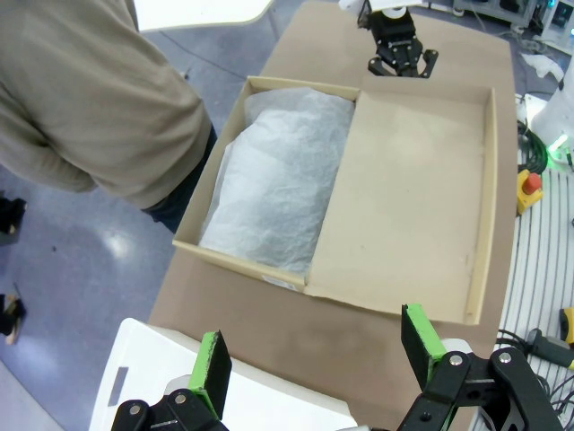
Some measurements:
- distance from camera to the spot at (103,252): 1734 millimeters
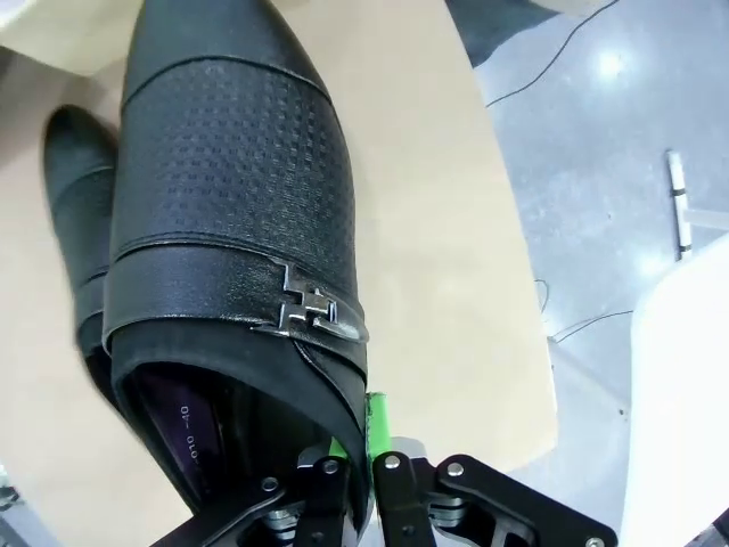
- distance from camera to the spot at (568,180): 1191 millimeters
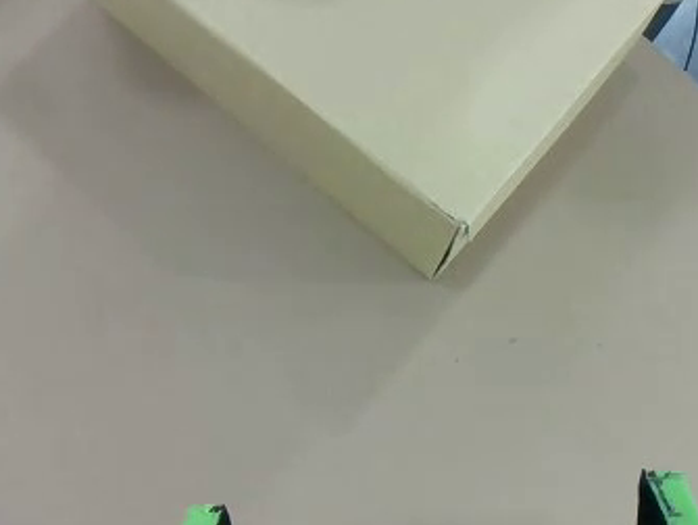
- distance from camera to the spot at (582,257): 504 millimeters
